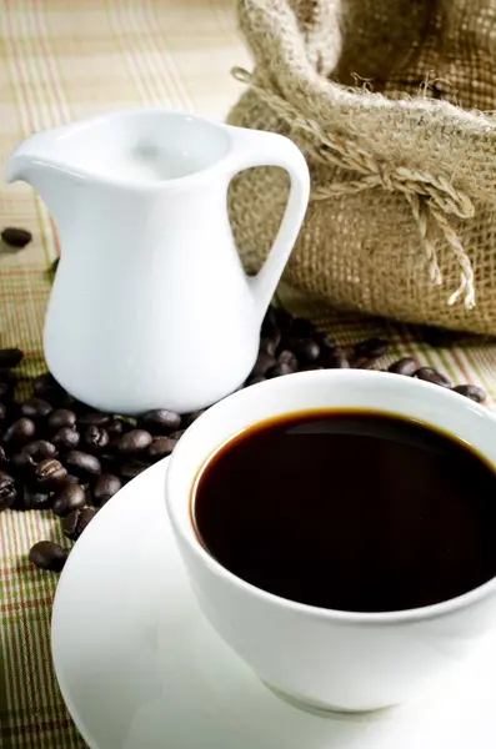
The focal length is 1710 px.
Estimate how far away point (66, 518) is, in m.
0.52
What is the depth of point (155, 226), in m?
0.54
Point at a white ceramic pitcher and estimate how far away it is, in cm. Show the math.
Pixel: (153, 256)
Edges: (150, 109), (158, 406)
Apparent span = sqrt((158 - 150)^2 + (406 - 109)^2) = 297 px
Real span: about 9.7 cm
Depth = focal length * real span / apparent span = 1710 * 9.7 / 297 = 55.8 cm
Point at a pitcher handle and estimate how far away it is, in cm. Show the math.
Pixel: (295, 204)
Edges: (262, 316), (270, 134)
Apparent span = sqrt((270 - 262)^2 + (316 - 134)^2) = 182 px
Real span: about 6.0 cm
Depth = focal length * real span / apparent span = 1710 * 6.0 / 182 = 56.4 cm
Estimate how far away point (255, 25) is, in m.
0.59
